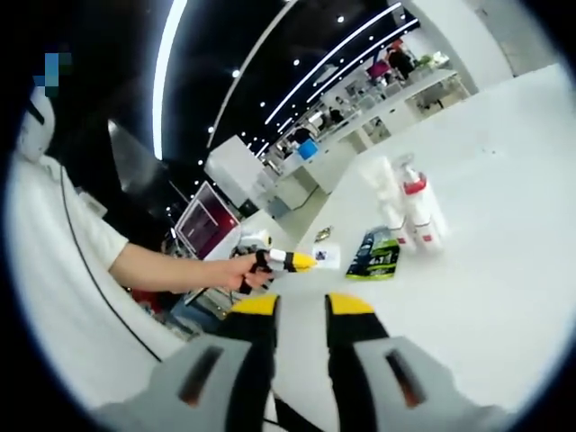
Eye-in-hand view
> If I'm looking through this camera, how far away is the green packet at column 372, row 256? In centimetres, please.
37.6
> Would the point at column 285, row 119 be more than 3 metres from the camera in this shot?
yes
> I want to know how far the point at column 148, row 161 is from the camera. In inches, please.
17.9
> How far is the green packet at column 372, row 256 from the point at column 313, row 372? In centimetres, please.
26.3
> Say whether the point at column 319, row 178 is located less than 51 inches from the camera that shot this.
no
